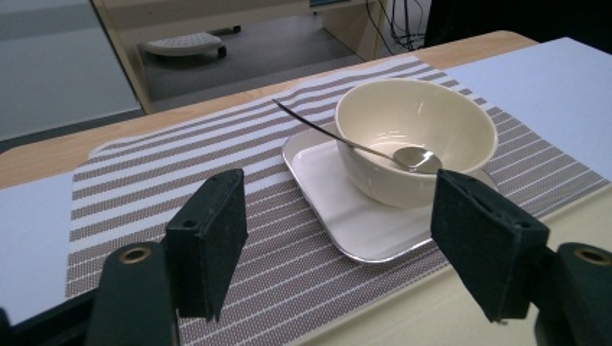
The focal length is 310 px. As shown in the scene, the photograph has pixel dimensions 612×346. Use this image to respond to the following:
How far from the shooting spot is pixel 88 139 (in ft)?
1.190

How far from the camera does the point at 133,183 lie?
286 mm

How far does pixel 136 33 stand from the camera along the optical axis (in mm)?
1156

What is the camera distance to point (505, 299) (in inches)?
2.77

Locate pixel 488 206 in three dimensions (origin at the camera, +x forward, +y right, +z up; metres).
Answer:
(0.077, 0.045, -0.008)

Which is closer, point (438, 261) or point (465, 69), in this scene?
point (438, 261)

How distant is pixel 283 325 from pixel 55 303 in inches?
6.15

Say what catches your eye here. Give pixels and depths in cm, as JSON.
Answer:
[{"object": "bowl", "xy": [383, 108], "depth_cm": 28.4}]

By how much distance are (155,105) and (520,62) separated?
139.5cm

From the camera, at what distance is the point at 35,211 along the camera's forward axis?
0.264 metres

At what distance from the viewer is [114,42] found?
3.653 feet

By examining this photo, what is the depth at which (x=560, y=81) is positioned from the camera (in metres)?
0.408

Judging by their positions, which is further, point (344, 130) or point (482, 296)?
point (344, 130)

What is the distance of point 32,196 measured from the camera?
0.276 metres

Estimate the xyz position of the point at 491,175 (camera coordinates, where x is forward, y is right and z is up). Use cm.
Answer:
(29.1, 17.3, -0.2)

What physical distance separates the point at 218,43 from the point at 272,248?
5.563 feet

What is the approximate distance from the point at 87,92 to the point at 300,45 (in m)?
1.129
